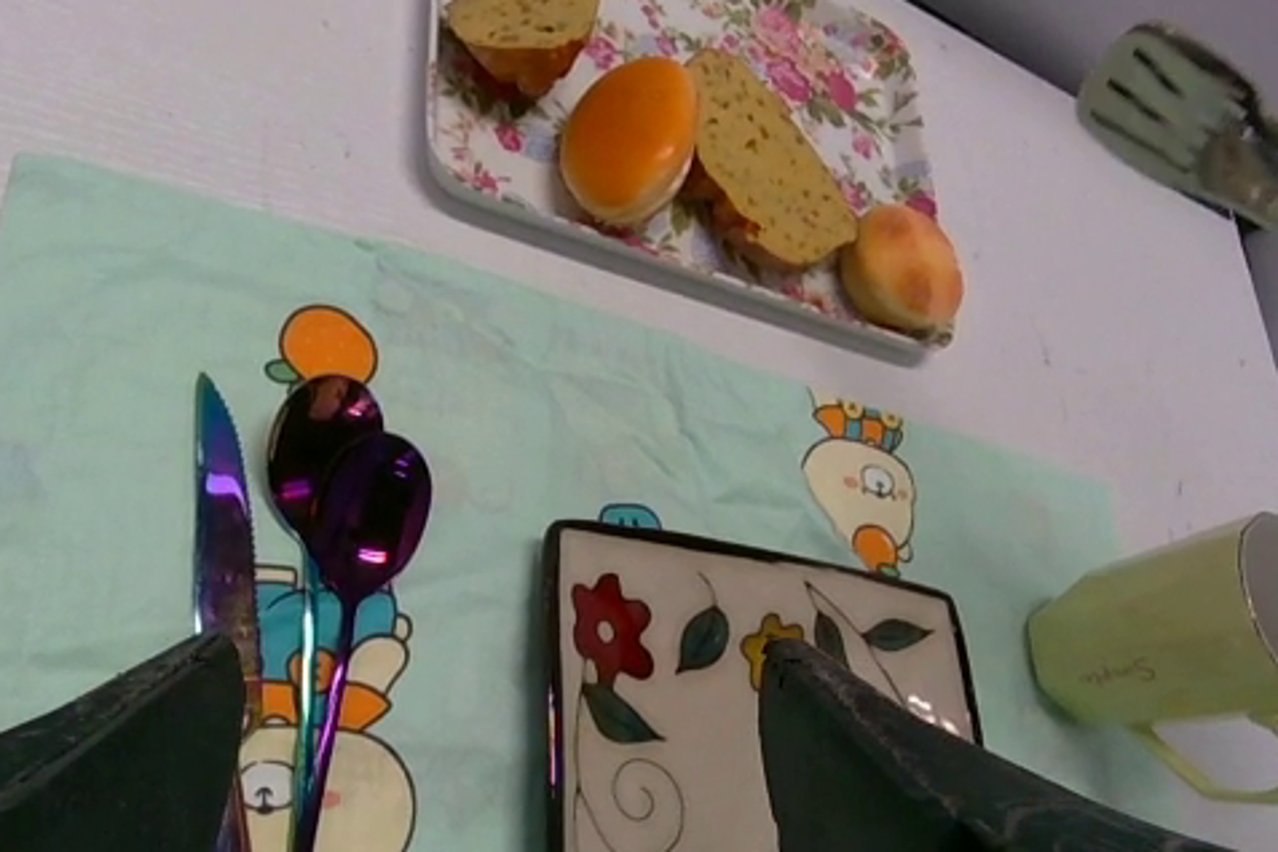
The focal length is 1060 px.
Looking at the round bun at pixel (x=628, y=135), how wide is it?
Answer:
The real-world width of the round bun at pixel (x=628, y=135) is close to 5.4 cm.
